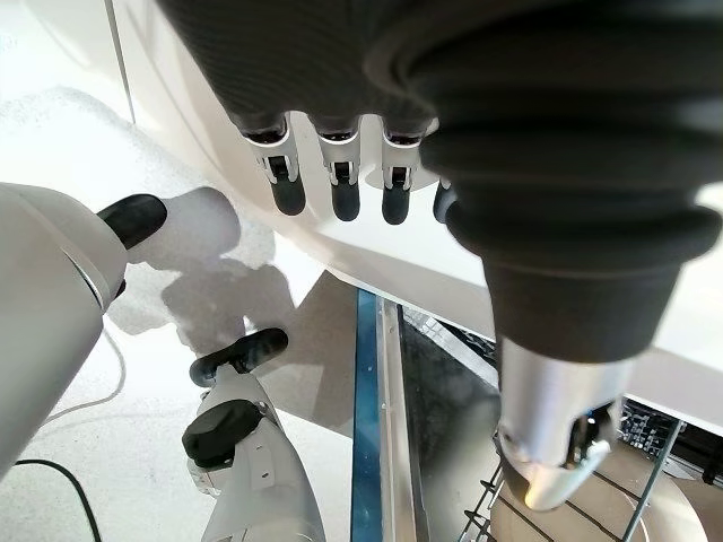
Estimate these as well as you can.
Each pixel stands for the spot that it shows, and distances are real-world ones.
The point at (271, 383) lies at a distance from the point at (705, 111) of about 82 centimetres.
Ranking the point at (182, 36) and the point at (172, 376) by depth, the farther comes out as the point at (172, 376).
The point at (264, 121) appears at a camera distance of 11 centimetres.
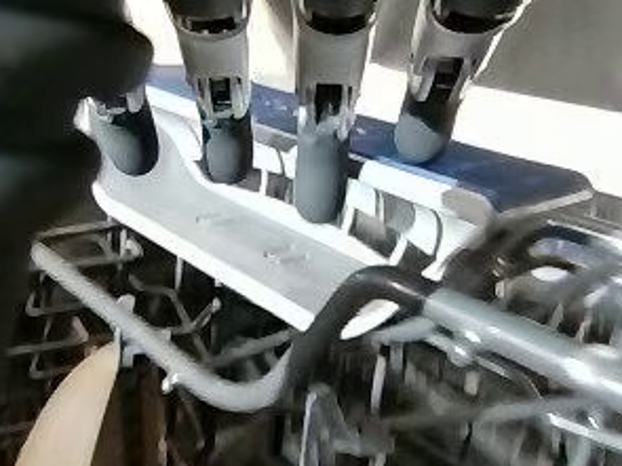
The point at (443, 131) lies at a distance from the point at (329, 140) of about 3 centimetres.
Ranking the point at (344, 201) and the point at (74, 180) by depth, the farther comes out as the point at (344, 201).
The point at (344, 55) appears at a camera distance of 15 centimetres.
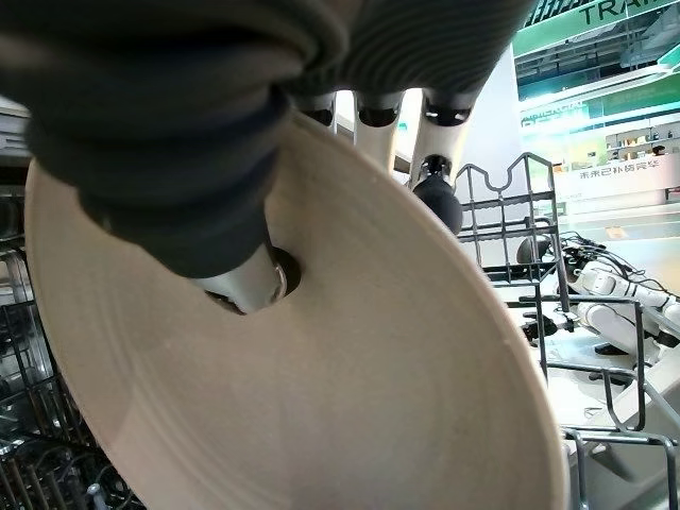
The point at (245, 202) lies at a distance from the point at (175, 423) of about 15 centimetres.
Ranking the point at (122, 321) and the point at (153, 31) by depth, the farther comes out as the point at (122, 321).
The point at (175, 423) appears at a camera distance of 17 centimetres.
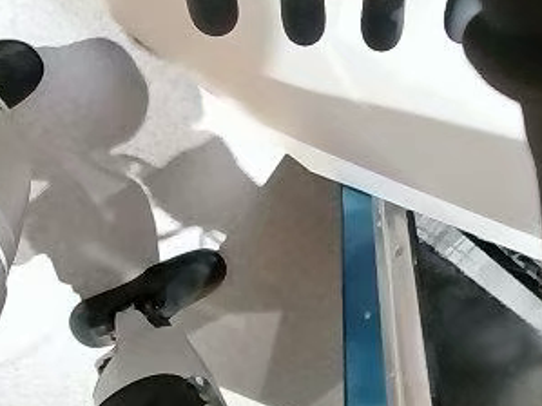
The point at (66, 136) lies at a distance from the point at (35, 8) of about 15 centimetres.
Ranking the point at (158, 220) and the point at (35, 8) by depth, the farther comes out as the point at (158, 220).
The point at (298, 189) appears at a camera distance of 81 centimetres.
